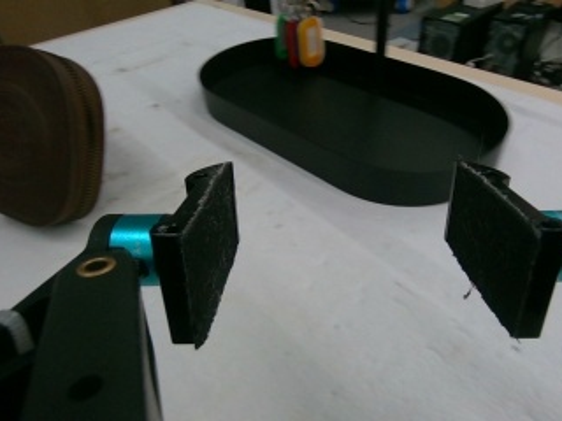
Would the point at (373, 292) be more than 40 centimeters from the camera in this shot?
no

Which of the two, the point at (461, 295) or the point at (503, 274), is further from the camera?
the point at (461, 295)

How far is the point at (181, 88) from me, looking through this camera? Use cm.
roughly 42.1 centimeters

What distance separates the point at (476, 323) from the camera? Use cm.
roughly 18.4 centimeters

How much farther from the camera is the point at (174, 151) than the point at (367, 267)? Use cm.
roughly 11.0 centimeters

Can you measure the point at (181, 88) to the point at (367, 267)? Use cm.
roughly 30.5 centimeters

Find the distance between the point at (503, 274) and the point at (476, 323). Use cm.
roughly 12.1 centimeters

